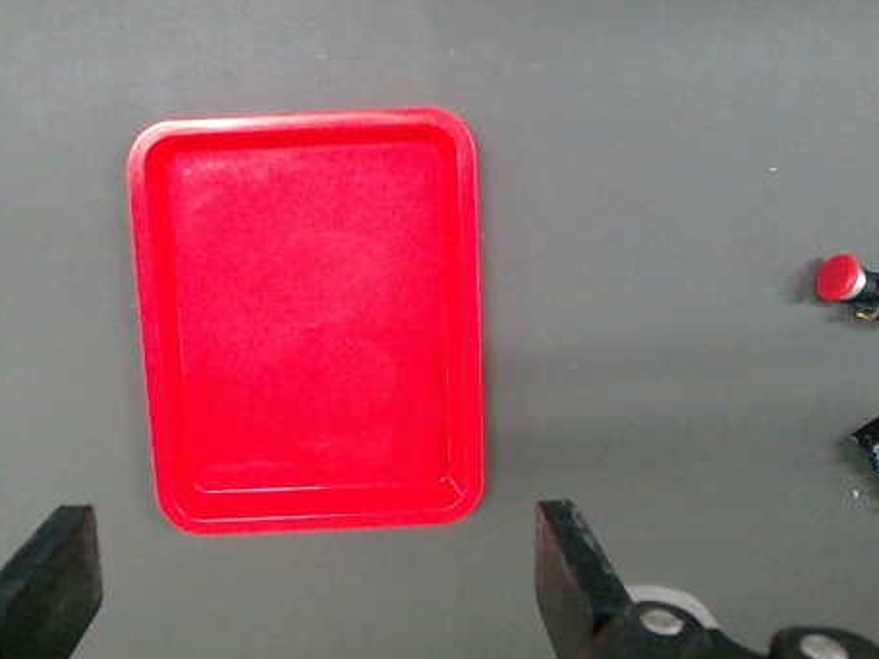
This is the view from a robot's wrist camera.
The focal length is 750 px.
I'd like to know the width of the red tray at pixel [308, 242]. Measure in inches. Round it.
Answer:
around 11 inches
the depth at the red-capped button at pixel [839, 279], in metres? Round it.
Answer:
around 0.59 metres
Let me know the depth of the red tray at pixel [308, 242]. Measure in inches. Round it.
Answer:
around 24 inches
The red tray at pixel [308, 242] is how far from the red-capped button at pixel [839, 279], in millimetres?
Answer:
around 422 millimetres
